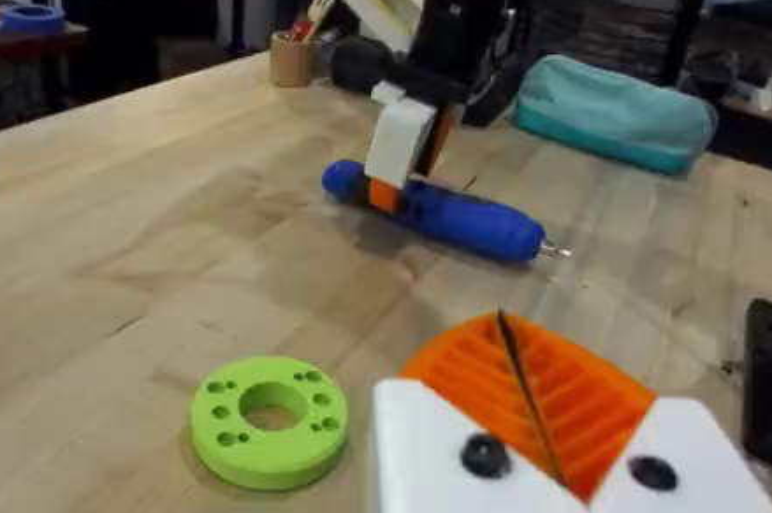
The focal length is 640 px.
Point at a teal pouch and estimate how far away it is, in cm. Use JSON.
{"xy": [602, 111], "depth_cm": 79.3}
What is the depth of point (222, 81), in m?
0.853
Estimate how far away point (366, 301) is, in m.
0.485
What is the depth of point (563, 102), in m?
0.810
